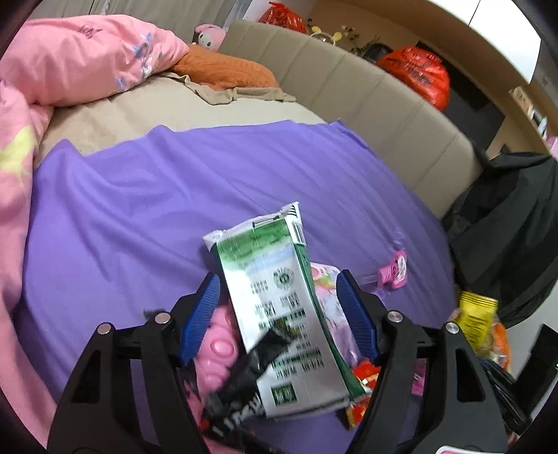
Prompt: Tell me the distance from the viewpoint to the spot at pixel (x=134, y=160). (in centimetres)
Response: 21.5

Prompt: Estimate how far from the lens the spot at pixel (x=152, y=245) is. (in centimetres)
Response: 15.5

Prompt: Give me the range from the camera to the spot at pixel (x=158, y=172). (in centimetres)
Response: 22.1

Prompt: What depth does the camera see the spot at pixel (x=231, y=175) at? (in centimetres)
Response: 27.3

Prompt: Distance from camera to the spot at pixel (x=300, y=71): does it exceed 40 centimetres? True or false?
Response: true

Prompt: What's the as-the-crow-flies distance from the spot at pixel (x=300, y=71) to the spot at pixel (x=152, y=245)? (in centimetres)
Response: 94.7

